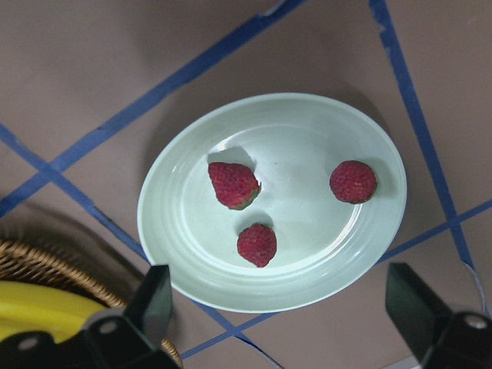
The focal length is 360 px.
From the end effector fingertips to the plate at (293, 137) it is 11.3 cm.
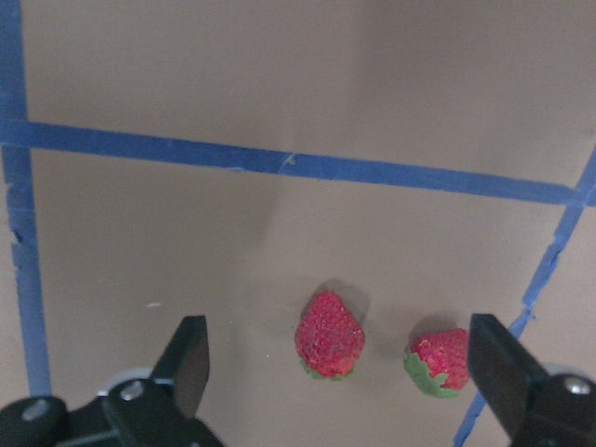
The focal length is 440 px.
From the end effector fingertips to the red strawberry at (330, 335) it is 3.1 cm.
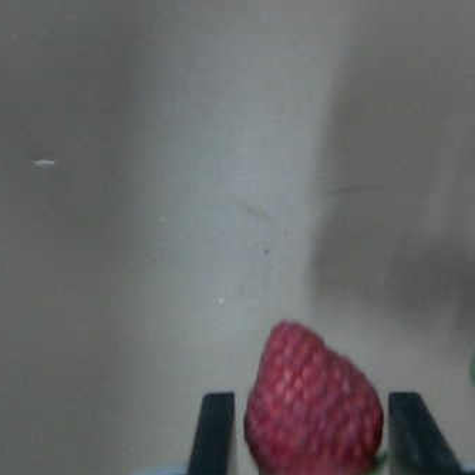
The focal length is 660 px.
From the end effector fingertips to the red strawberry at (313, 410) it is 2.9 cm.
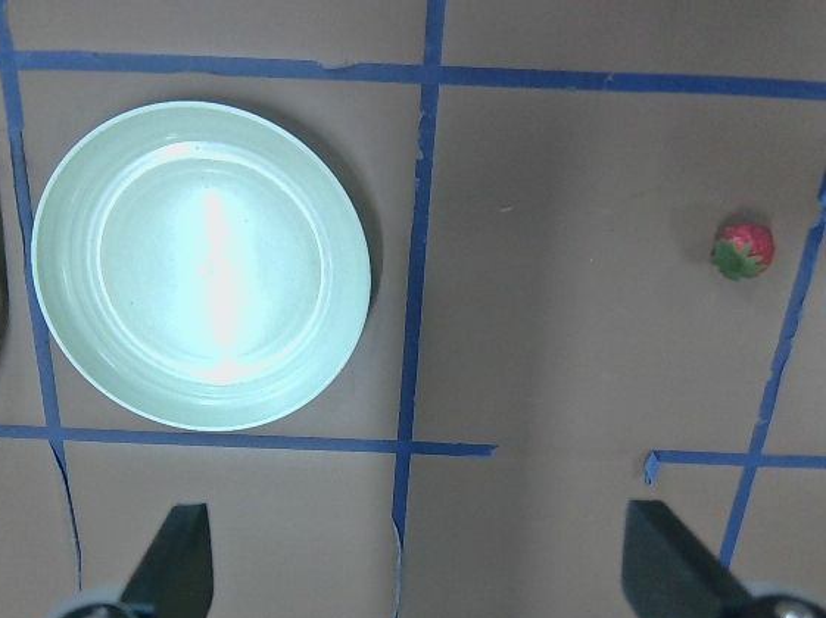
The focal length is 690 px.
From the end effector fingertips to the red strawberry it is 32.1 cm.
